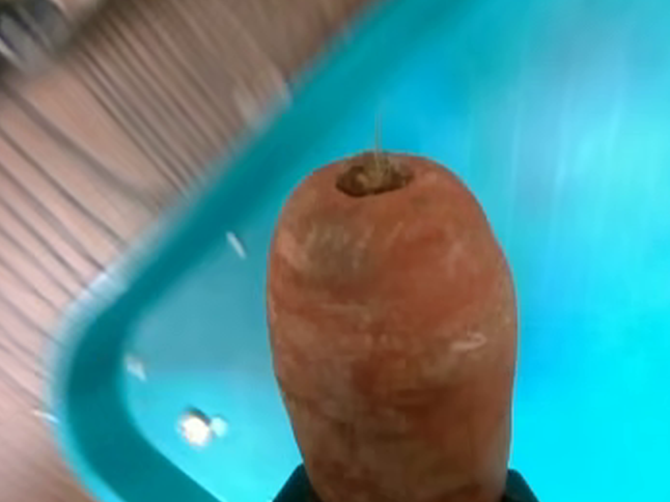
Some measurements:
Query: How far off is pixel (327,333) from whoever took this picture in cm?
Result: 6.8 cm
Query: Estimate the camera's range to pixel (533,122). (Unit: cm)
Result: 16.0 cm
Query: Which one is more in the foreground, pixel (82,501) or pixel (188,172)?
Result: pixel (188,172)
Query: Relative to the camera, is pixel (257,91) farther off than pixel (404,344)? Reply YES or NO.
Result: YES
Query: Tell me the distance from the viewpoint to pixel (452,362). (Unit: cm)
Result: 6.7 cm
